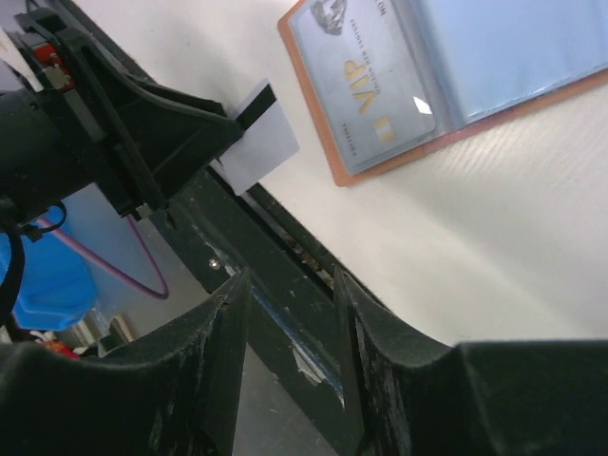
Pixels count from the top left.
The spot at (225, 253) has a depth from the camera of 340 mm.
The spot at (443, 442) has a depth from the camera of 44 mm.
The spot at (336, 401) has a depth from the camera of 288 mm.
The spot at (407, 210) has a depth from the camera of 200 mm.
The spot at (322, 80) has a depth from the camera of 202 mm.
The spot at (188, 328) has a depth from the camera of 91 mm.
